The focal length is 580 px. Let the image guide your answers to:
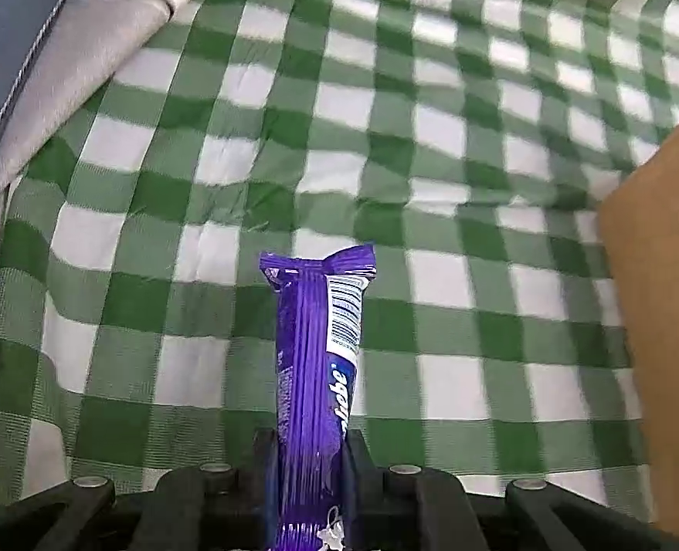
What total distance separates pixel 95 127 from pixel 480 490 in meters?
0.259

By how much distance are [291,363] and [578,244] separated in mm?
251

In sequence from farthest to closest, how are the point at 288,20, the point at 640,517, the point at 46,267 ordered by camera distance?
the point at 288,20 > the point at 640,517 > the point at 46,267

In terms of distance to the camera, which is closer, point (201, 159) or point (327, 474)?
point (327, 474)

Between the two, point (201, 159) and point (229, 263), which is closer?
point (229, 263)

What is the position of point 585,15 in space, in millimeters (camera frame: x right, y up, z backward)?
(222, 235, -445)

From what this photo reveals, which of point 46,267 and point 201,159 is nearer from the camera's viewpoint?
point 46,267

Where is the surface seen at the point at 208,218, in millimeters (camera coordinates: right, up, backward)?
(-62, 28, -269)

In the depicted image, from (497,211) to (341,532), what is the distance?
241 millimetres

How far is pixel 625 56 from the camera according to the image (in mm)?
447

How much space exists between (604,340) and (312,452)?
9.07 inches

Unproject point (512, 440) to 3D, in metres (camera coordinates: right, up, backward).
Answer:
(0.082, -0.077, -0.254)

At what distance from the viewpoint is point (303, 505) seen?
132mm

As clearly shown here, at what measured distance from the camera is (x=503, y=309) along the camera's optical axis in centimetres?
29.4

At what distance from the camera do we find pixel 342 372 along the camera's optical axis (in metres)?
0.151

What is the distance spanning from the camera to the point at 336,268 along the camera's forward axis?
169 mm

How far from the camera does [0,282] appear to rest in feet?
0.637

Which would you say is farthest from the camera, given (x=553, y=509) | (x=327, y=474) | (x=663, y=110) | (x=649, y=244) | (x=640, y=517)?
(x=663, y=110)

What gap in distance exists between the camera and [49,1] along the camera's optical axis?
0.889ft

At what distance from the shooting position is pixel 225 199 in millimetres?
276

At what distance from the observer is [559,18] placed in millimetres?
443

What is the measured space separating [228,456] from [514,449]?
0.132 m

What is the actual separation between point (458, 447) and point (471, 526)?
173 millimetres
